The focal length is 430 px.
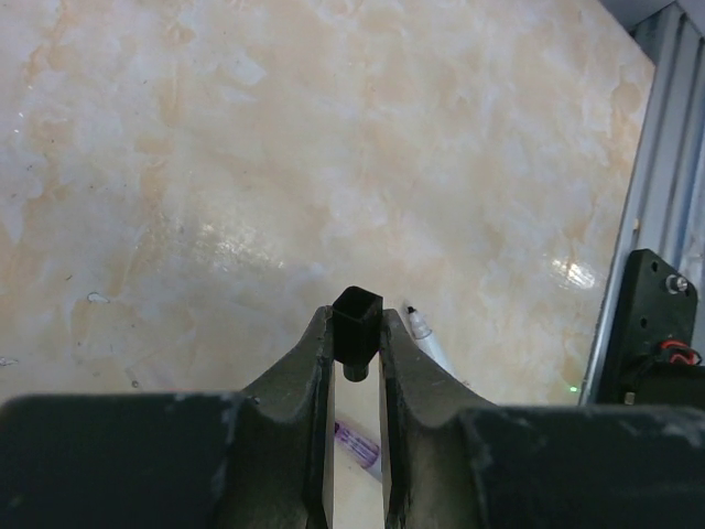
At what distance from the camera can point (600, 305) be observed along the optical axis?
26.8cm

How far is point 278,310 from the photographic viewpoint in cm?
17.2

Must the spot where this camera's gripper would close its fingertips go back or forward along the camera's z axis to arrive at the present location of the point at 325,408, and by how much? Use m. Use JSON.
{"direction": "back", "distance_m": 0.069}

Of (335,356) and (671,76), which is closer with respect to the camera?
(335,356)

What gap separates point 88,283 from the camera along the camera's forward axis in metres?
0.142

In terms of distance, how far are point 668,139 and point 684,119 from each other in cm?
3.4

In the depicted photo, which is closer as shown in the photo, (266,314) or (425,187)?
(266,314)

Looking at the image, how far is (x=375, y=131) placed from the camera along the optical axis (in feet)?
0.659

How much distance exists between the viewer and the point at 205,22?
0.552ft

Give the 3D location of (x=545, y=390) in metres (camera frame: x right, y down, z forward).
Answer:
(0.104, 0.070, 0.238)

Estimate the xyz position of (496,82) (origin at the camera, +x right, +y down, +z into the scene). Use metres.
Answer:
(0.078, -0.103, 0.242)

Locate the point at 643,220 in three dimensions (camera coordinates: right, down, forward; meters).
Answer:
(0.197, -0.030, 0.294)

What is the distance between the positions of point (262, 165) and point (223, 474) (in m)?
0.154

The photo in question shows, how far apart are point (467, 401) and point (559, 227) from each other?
8.33 inches

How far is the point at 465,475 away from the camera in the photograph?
0.118 ft

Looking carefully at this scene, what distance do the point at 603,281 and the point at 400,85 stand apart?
0.177m

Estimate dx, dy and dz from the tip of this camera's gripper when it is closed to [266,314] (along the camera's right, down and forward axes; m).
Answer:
(-0.037, 0.000, 0.020)

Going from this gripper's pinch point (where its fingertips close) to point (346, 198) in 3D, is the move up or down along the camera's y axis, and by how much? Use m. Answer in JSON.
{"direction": "up", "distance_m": 0.048}

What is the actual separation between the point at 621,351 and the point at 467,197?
0.452ft

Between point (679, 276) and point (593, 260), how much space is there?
0.254ft

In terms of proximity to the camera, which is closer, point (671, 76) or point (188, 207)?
point (188, 207)

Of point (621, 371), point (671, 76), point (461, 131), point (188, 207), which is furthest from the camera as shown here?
point (671, 76)

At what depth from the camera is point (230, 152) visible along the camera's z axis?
0.553 ft

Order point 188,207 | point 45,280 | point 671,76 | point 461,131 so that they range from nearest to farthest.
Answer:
point 45,280, point 188,207, point 461,131, point 671,76

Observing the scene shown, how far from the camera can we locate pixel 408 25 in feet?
0.707

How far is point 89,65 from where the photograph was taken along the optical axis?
0.486 ft

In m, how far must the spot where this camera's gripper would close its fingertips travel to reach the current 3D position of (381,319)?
0.018
